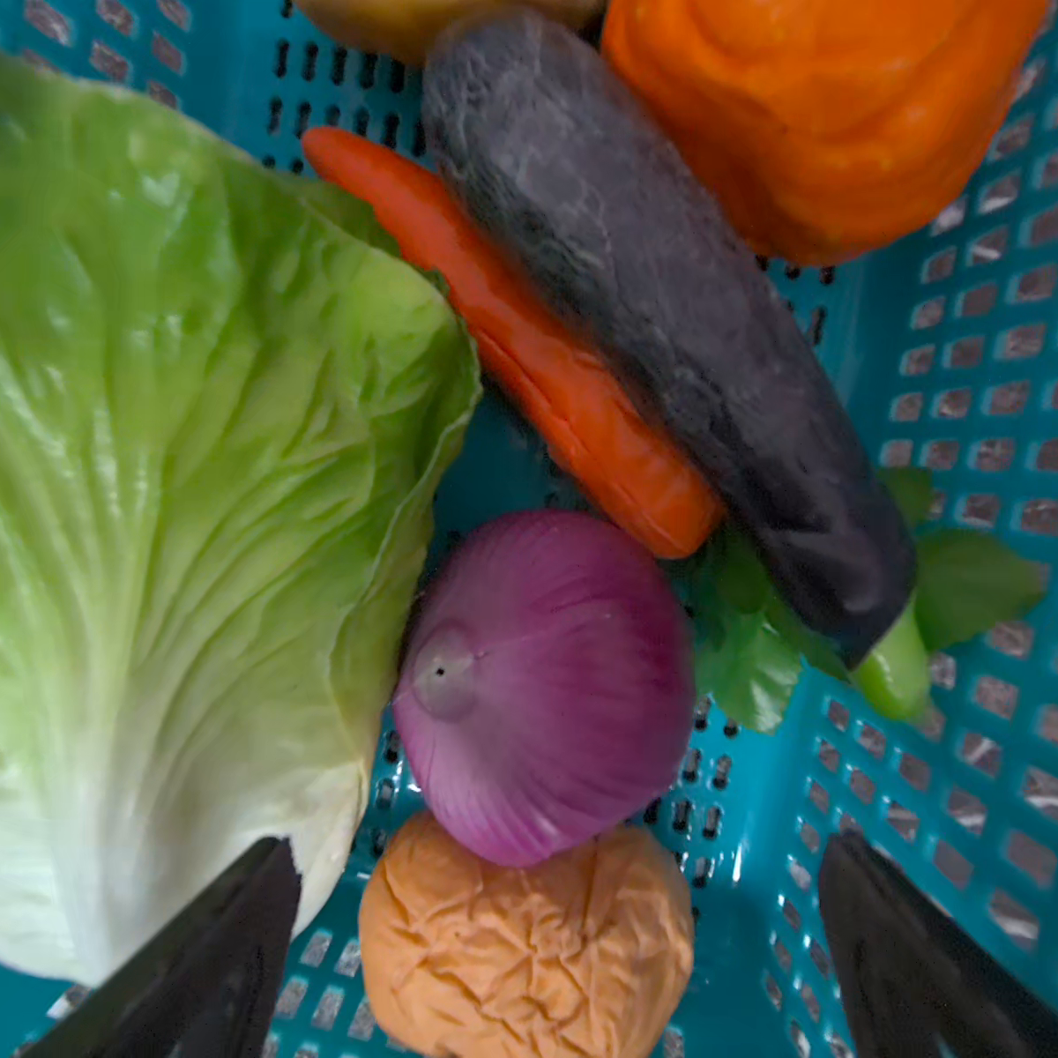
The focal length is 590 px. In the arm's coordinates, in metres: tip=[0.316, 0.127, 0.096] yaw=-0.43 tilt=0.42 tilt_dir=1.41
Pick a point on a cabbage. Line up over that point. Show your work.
Cabbage: pixel (96, 391)
Where the gripper would land: (559, 801)
Offset right in the image: about -0.059 m
Offset up in the image: about 0.070 m
Image right, in the arm's axes = (cos(yaw), sin(yaw)) = (cos(-0.43), sin(-0.43)) = (0.909, -0.417)
Image up, in the arm's axes = (-sin(yaw), cos(yaw)) = (0.417, 0.909)
Move = offset right * image right + offset up * image up = -0.059 * (0.909, -0.417) + 0.070 * (0.417, 0.909) = (-0.024, 0.088) m
Target = tip + move = (0.316, 0.127) + (-0.024, 0.088) = (0.292, 0.215) m
Distance to move = sqrt((-0.024)^2 + 0.088^2) = 0.091 m
Lined up before moving (within 0.02 m)? 0.091 >= 0.02, so no
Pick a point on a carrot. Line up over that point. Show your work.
Carrot: pixel (637, 475)
Where the gripper would land: (559, 801)
Offset right in the image: about 0.016 m
Offset up in the image: about 0.059 m
Image right, in the arm's axes = (cos(yaw), sin(yaw)) = (cos(-0.43), sin(-0.43)) = (0.909, -0.417)
Image up, in the arm's axes = (-sin(yaw), cos(yaw)) = (0.417, 0.909)
Move = offset right * image right + offset up * image up = 0.016 * (0.909, -0.417) + 0.059 * (0.417, 0.909) = (0.039, 0.047) m
Target = tip + move = (0.316, 0.127) + (0.039, 0.047) = (0.355, 0.174) m
Distance to move = sqrt(0.039^2 + 0.047^2) = 0.061 m
Lined up before moving (within 0.02 m)? 0.061 >= 0.02, so no
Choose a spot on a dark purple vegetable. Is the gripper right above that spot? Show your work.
Dark purple vegetable: pixel (572, 182)
Where the gripper would land: (559, 801)
Offset right in the image: about 0.003 m
Offset up in the image: about 0.109 m
Image right, in the arm's axes = (cos(yaw), sin(yaw)) = (cos(-0.43), sin(-0.43)) = (0.909, -0.417)
Image up, in the arm's axes = (-sin(yaw), cos(yaw)) = (0.417, 0.909)
Move = offset right * image right + offset up * image up = 0.003 * (0.909, -0.417) + 0.109 * (0.417, 0.909) = (0.048, 0.098) m
Target = tip + move = (0.316, 0.127) + (0.048, 0.098) = (0.364, 0.225) m
Distance to move = sqrt(0.048^2 + 0.098^2) = 0.109 m
Lined up (within 0.02 m)? 0.109 >= 0.02, so no
